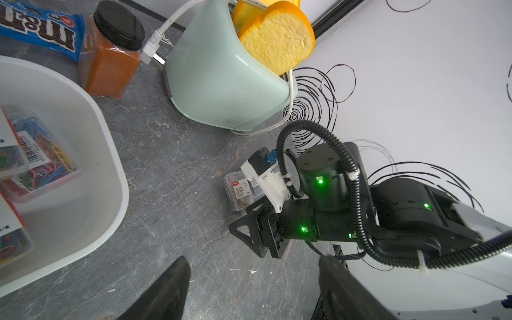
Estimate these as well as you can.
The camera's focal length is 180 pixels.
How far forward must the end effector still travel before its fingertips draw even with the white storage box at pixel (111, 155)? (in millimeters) 98 mm.
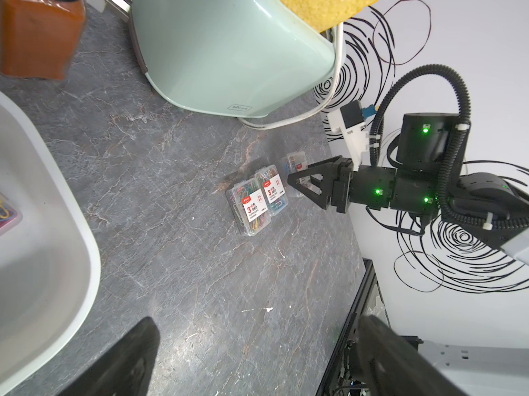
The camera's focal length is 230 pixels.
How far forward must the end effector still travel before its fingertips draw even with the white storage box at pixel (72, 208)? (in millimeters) 63 mm.
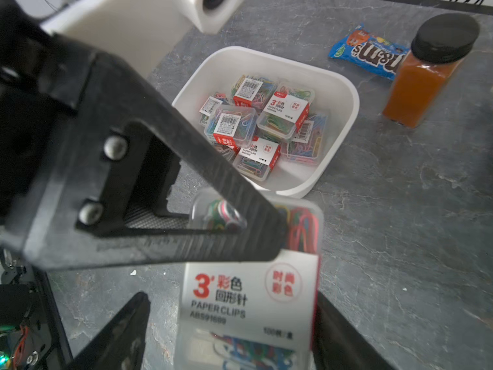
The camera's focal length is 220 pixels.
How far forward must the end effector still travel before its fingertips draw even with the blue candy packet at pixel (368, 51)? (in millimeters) 285 mm.
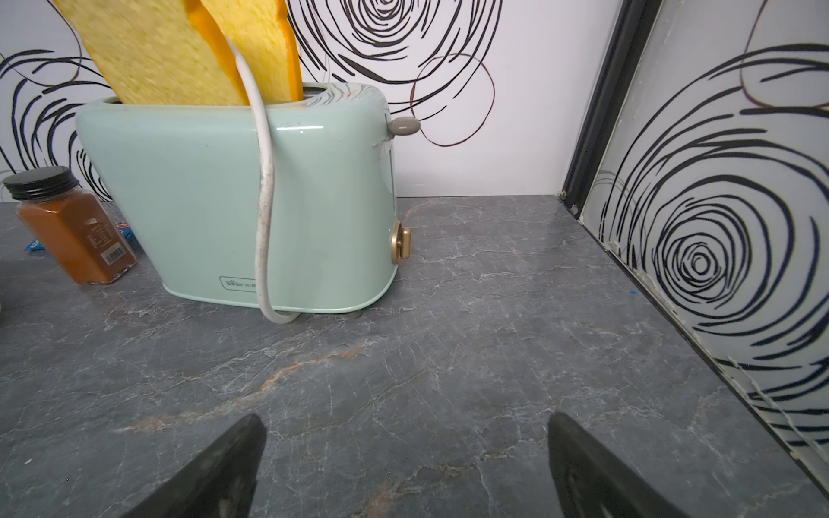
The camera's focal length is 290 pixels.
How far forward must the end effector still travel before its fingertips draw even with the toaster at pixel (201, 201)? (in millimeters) 136 mm.
